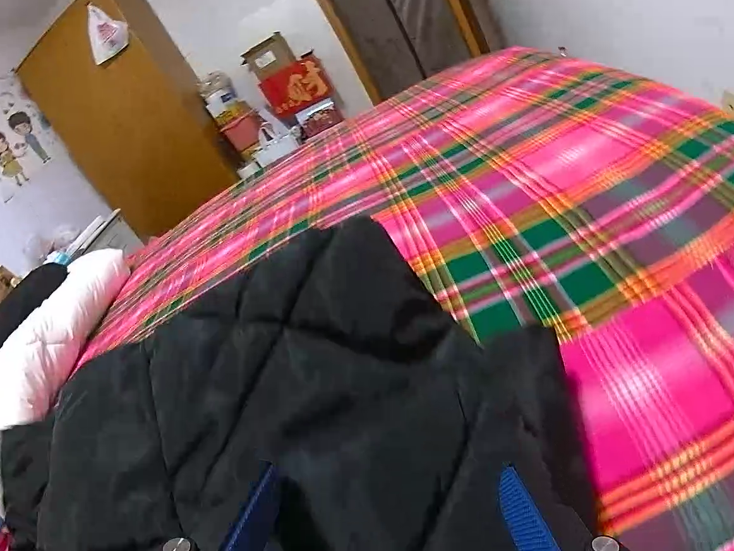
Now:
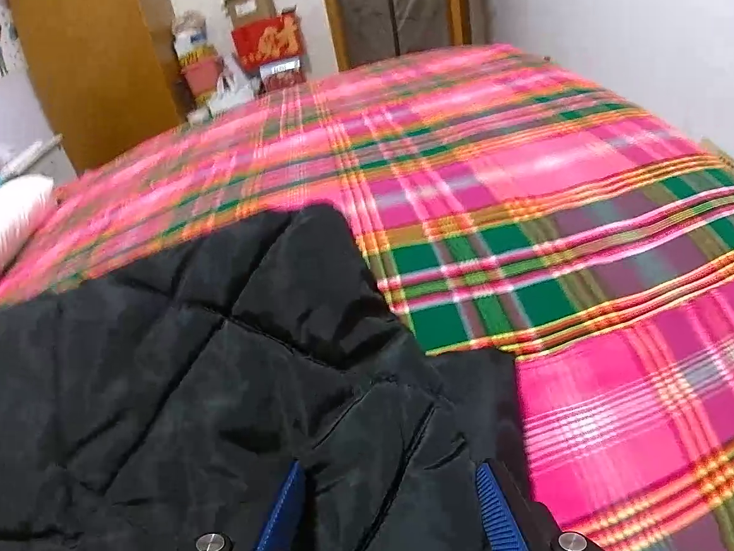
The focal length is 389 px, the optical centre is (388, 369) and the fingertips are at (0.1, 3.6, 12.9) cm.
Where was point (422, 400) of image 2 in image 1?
[476, 385]
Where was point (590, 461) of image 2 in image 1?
[642, 418]
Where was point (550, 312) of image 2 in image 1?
[590, 290]
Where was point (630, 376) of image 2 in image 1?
[670, 334]
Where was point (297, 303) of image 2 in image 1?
[350, 307]
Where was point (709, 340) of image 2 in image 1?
out of view
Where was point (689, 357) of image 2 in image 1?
[724, 307]
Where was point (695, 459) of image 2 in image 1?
out of view
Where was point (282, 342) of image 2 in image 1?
[342, 345]
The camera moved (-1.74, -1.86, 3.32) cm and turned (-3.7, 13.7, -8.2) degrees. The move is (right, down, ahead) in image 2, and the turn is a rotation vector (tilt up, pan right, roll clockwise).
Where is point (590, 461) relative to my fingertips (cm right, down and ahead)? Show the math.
Same point in image 1: (642, 418)
Lens distortion: too large to triangulate
Estimated depth ≈ 18.8 cm
Right of the camera ≈ 11.1 cm
Down from the camera ≈ 5.0 cm
Offset = (right, down, depth) - fingertips = (11.1, 5.0, 18.8) - (0.1, 3.6, 12.9) = (11.0, 1.4, 5.9) cm
Between the fingers? no
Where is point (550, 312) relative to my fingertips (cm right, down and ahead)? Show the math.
Same point in image 1: (590, 290)
Lens distortion: too large to triangulate
Estimated depth ≈ 24.9 cm
Right of the camera ≈ 11.2 cm
Down from the camera ≈ -3.9 cm
Offset = (right, down, depth) - fingertips = (11.2, -3.9, 24.9) - (0.1, 3.6, 12.9) = (11.1, -7.5, 12.0) cm
Between the fingers? no
